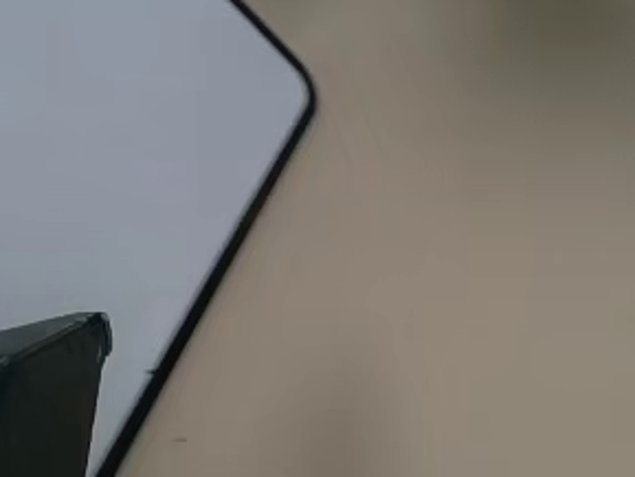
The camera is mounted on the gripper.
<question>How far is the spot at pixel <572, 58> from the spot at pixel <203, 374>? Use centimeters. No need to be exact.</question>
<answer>19 cm</answer>
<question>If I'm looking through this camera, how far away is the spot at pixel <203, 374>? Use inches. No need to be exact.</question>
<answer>8 in</answer>
